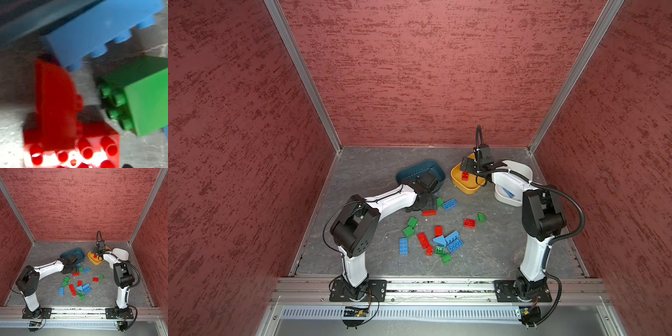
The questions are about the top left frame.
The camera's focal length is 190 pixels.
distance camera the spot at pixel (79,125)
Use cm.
about 12 centimeters
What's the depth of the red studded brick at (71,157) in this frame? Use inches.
about 5 inches
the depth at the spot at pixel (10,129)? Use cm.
about 13 centimeters
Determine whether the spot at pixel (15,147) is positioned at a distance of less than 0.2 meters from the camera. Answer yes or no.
yes
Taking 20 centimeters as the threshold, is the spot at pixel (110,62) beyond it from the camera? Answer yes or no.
no
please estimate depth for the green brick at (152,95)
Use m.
about 0.12 meters
